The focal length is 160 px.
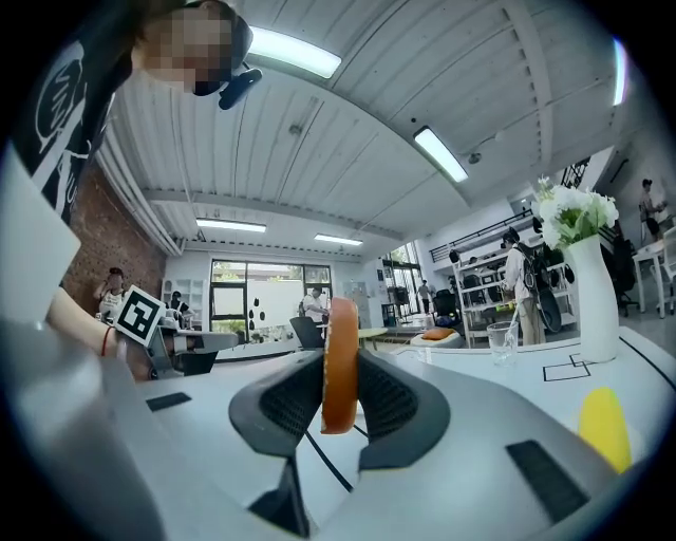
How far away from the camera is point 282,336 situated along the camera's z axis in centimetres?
402.5

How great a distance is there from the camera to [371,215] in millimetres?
3265

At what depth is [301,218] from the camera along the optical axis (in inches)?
110.34

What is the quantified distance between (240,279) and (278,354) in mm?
2232

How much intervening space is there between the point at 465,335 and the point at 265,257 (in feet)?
16.801

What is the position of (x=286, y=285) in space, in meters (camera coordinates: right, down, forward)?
(-1.578, 0.433, 4.496)

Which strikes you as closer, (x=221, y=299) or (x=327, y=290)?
(x=221, y=299)

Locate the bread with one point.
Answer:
(339, 333)

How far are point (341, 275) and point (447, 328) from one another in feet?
10.863

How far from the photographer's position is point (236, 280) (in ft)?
12.509

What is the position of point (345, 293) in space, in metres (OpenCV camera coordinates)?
(0.152, 0.670, 4.753)

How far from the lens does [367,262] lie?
17.421 feet

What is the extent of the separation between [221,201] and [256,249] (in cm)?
196.1

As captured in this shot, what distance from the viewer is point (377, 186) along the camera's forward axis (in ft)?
8.047

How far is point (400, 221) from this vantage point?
3610 mm

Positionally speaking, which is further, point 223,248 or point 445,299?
point 223,248

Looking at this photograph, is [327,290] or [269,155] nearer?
[269,155]

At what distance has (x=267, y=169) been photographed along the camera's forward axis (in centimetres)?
186.6
